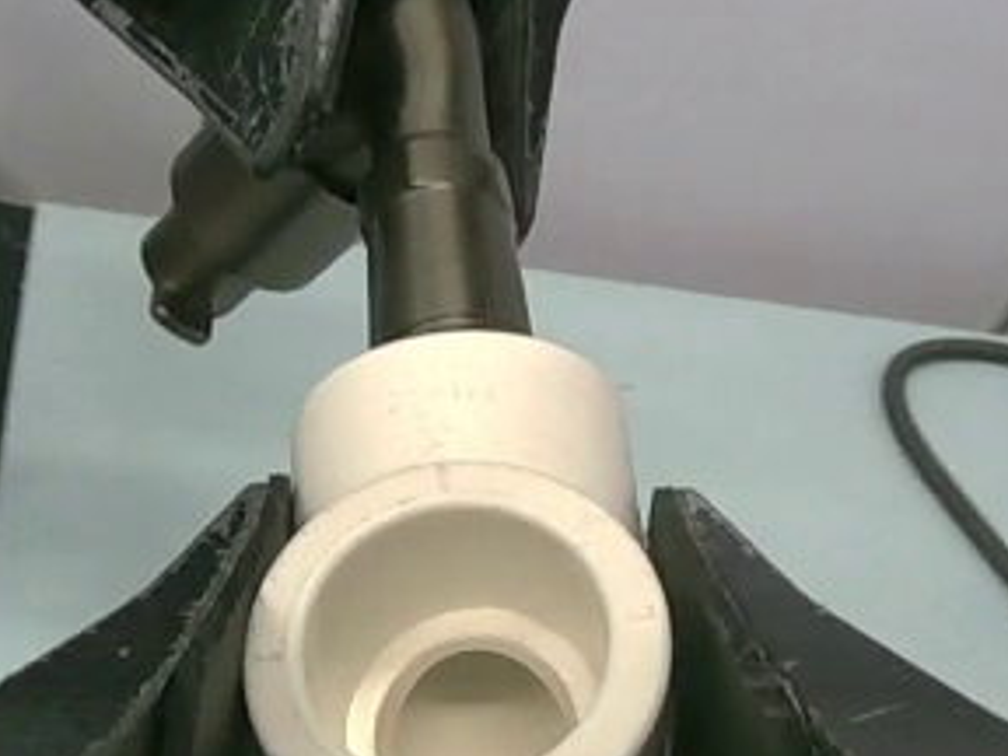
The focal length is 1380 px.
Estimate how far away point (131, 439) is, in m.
0.62
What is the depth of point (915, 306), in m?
0.96
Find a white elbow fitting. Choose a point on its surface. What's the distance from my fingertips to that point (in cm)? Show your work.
Where the fingertips would meet: at (476, 516), depth ≈ 14.9 cm
White elbow fitting: at (460, 652), depth ≈ 9.7 cm
Forward = object depth - fingertip depth = 9.7 - 14.9 = -5.2 cm
Right of the fingertips ≈ -0.1 cm
Down from the fingertips ≈ 0.4 cm
Distance = √(forward² + right² + down²) = √((-5.2)² + (-0.1)² + 0.4²) = 5.2 cm
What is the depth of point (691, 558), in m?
0.12
